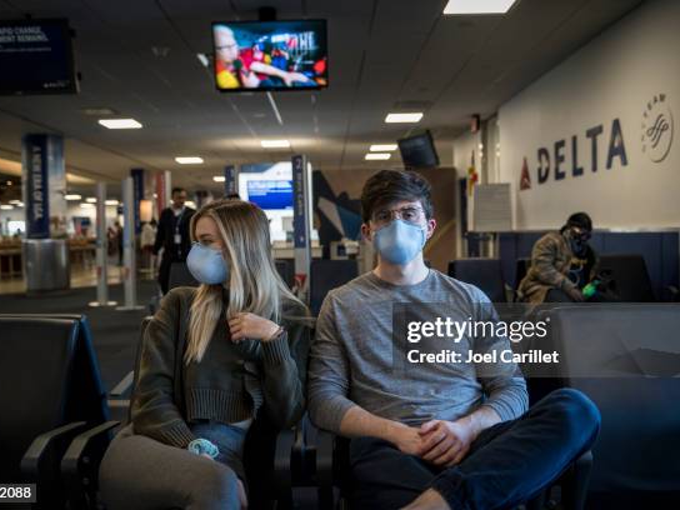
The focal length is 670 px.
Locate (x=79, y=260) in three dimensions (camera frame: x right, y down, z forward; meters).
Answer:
(-9.72, 0.21, 24.66)

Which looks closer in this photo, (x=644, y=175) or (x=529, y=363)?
(x=529, y=363)

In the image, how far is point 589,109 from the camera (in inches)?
279

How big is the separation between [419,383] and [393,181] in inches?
22.5

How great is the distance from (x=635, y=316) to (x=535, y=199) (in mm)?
7395

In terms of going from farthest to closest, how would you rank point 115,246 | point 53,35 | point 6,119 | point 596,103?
1. point 115,246
2. point 6,119
3. point 596,103
4. point 53,35

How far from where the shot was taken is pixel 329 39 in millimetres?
6749

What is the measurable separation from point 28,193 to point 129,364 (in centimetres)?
749

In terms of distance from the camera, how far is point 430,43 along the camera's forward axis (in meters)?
6.98

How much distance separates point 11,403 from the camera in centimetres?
192

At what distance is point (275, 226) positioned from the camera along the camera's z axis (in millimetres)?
8015

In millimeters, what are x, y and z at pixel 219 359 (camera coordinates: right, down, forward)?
(-340, 294, 1871)

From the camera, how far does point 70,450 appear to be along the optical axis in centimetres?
166

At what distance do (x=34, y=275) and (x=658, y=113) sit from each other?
1022 cm

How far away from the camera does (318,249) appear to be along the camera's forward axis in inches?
317

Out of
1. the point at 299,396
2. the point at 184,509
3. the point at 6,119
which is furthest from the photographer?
the point at 6,119

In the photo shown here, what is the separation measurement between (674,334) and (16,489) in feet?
6.23

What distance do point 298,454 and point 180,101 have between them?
27.8ft

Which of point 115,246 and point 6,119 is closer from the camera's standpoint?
point 6,119

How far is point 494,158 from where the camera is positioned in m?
11.6

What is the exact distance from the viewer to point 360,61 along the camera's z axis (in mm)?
7653

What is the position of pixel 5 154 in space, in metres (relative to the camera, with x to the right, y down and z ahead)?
(-7.26, -2.19, 14.33)

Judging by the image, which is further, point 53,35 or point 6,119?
point 6,119
